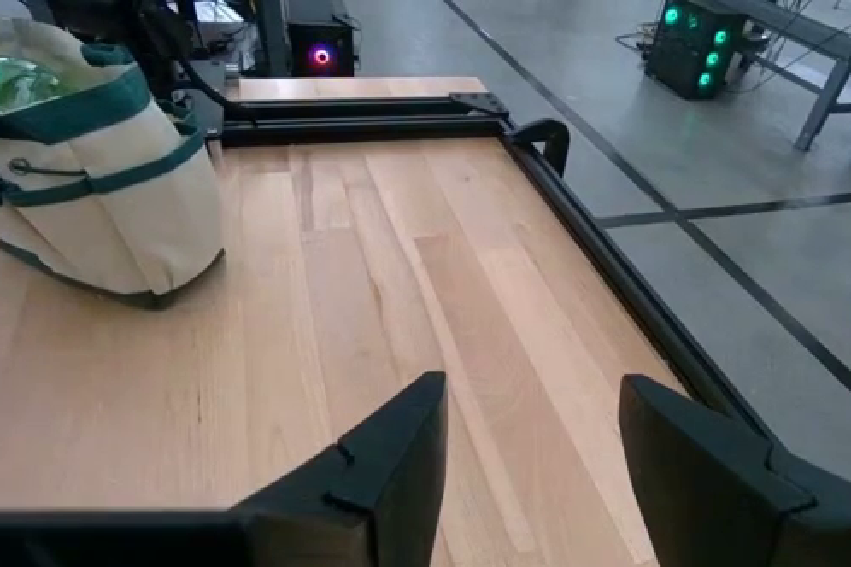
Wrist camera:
* **the green spray bottle @ (4, 77) fingertip range:** 15.1 in
